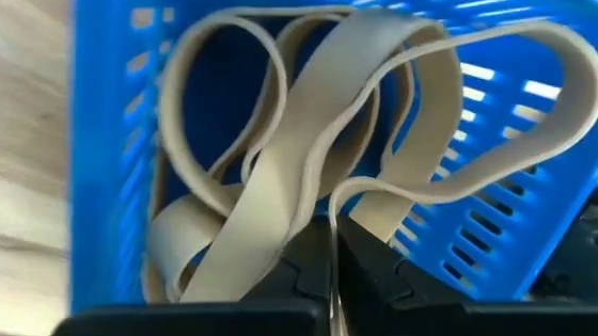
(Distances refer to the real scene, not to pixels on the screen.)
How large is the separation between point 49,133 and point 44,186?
0.66 inches

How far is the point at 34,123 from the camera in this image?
0.308ft

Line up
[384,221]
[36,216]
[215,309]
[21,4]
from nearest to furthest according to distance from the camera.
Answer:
[215,309]
[21,4]
[36,216]
[384,221]

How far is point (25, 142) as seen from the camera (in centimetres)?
9.5

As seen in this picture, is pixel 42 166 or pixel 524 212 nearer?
pixel 42 166

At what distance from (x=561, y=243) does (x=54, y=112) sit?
0.18 meters

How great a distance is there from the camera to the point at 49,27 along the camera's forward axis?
0.09 metres

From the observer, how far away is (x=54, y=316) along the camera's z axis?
122mm

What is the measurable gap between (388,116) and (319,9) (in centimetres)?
4.7

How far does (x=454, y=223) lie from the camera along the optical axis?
138mm

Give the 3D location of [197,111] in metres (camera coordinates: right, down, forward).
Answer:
(-0.031, -0.017, 0.107)

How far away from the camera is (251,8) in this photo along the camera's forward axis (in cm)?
9.4

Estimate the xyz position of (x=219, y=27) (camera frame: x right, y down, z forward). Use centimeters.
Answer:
(-2.2, -3.9, 9.5)

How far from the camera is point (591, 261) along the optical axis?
0.13 meters

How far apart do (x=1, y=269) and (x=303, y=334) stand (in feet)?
0.39

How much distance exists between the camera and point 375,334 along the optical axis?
6.7 cm

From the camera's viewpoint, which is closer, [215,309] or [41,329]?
[215,309]
